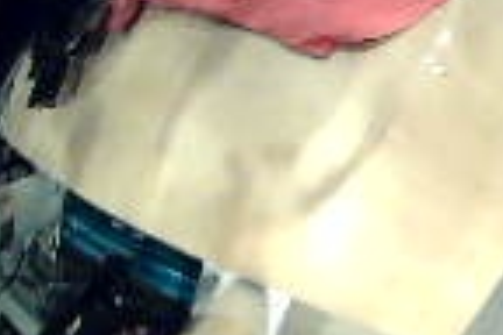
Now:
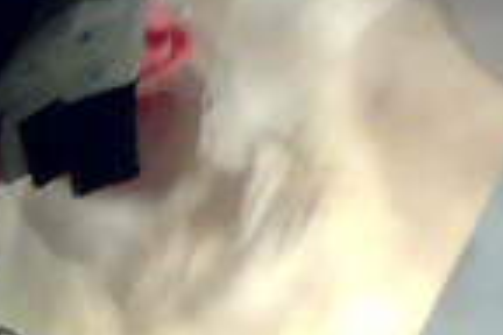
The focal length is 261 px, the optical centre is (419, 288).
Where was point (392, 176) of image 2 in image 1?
out of view
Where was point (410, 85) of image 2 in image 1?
out of view
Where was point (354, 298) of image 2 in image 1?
out of view
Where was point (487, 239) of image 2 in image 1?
out of view
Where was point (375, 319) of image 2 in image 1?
out of view
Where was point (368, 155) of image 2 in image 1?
out of view
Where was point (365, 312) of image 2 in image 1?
out of view
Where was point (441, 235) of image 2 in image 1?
out of view
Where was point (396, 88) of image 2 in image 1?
out of view
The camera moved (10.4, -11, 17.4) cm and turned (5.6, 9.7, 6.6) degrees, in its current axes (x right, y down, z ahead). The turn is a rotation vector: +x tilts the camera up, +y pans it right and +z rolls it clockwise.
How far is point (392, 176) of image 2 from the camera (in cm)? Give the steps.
Same point in image 1: out of view, so can't triangulate
Depth by eye ≈ 21.2 cm
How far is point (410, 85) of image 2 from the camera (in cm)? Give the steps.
Same point in image 1: out of view, so can't triangulate
Depth by eye ≈ 19.2 cm
